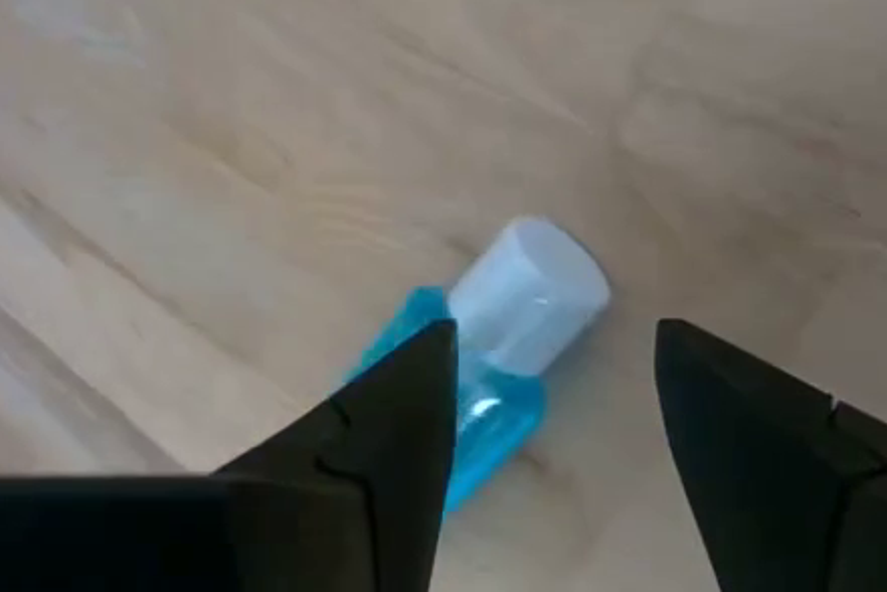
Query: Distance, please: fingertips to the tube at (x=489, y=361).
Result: Estimated at 17 mm.
